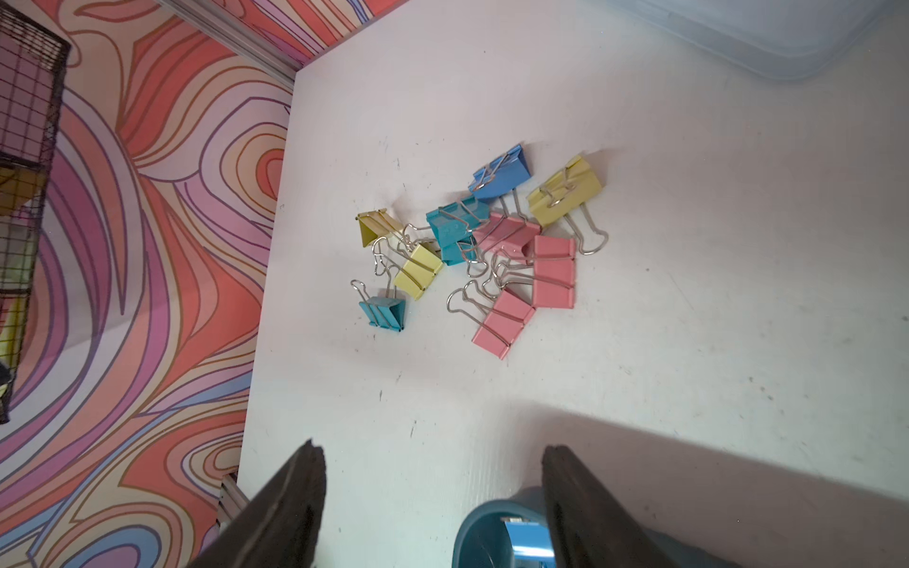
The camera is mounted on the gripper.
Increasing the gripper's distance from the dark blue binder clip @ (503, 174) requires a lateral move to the left.
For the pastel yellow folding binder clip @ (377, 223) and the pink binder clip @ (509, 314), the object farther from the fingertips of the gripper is the pastel yellow folding binder clip.
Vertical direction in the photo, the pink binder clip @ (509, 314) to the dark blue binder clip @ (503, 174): up.
